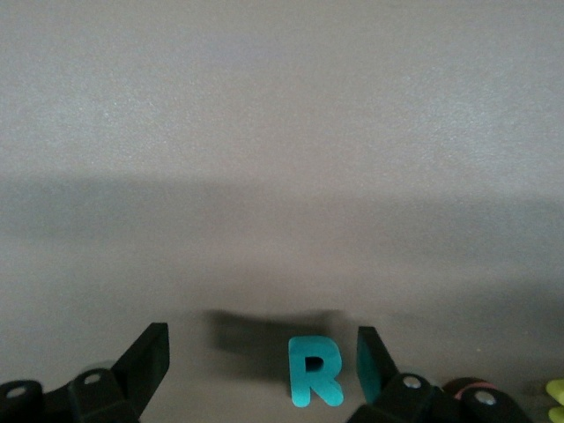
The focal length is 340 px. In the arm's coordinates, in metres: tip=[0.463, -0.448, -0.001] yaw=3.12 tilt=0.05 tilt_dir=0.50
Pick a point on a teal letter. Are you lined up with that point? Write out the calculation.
Teal letter: pixel (315, 361)
Where the gripper would land: (264, 337)
Offset right in the picture ≈ 0.025 m
Offset up in the picture ≈ -0.010 m
Picture right, in the arm's axes = (cos(yaw), sin(yaw)) = (cos(3.12), sin(3.12)) = (-1.000, 0.022)
Picture up, in the arm's axes = (-sin(yaw), cos(yaw)) = (-0.022, -1.000)
Move = offset right × picture right + offset up × picture up = 0.025 × (-1.000, 0.022) + (-0.010) × (-0.022, -1.000) = (-0.025, 0.011) m
New position = tip + move = (0.463, -0.448) + (-0.025, 0.011) = (0.438, -0.437) m
Distance to move = √((-0.025)² + 0.011²) = 0.027 m
Lined up (within 0.02 m)? 0.027 ≥ 0.02, so no
